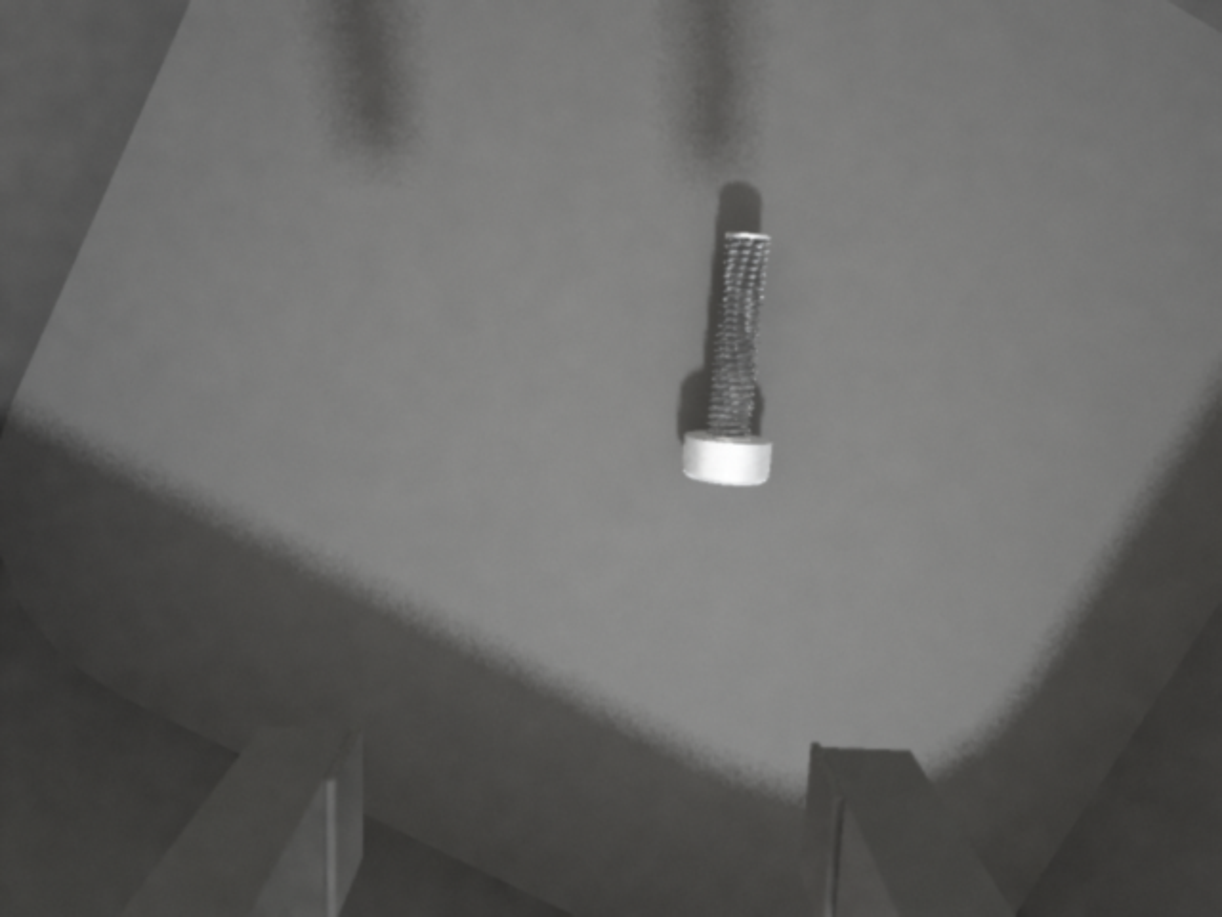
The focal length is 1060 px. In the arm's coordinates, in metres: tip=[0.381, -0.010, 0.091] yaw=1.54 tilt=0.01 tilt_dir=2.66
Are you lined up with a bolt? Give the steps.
Bolt: pixel (732, 384)
Spot straight below the gripper: (592, 555)
Error right in the image ≈ 0.028 m
Error up in the image ≈ 0.042 m
Image right, in the arm's axes = (cos(yaw), sin(yaw)) = (cos(1.54), sin(1.54)) = (0.031, 1.000)
Image up, in the arm's axes = (-sin(yaw), cos(yaw)) = (-1.000, 0.031)
Move = error right · image right + error up · image up = 0.028 · (0.031, 1.000) + 0.042 · (-1.000, 0.031) = (-0.041, 0.029) m
Goal = tip + move = (0.381, -0.010) + (-0.041, 0.029) = (0.340, 0.019) m
Length of the move = √((-0.041)² + 0.029²) = 0.050 m
Lined up (within 0.02 m)? 0.050 ≥ 0.02, so no
